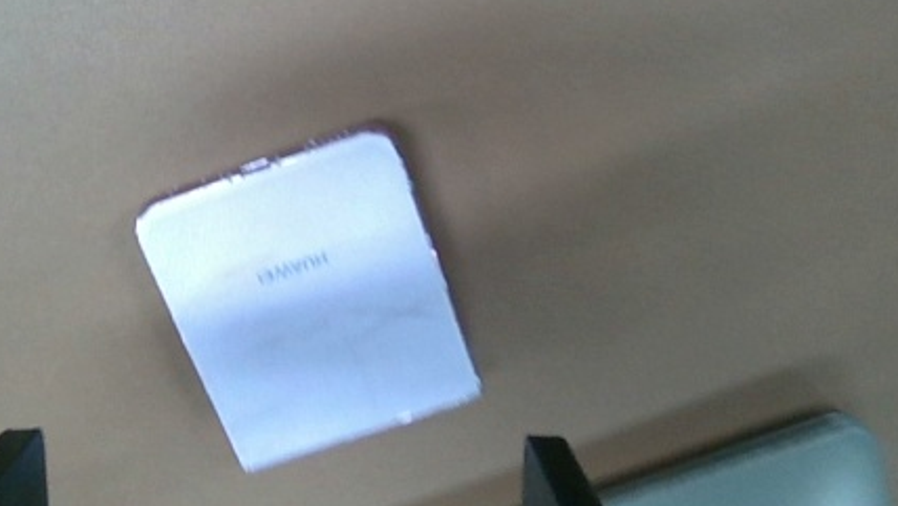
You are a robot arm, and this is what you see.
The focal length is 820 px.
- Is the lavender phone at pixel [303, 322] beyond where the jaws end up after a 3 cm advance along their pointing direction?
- yes
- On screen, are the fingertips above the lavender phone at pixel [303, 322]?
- no
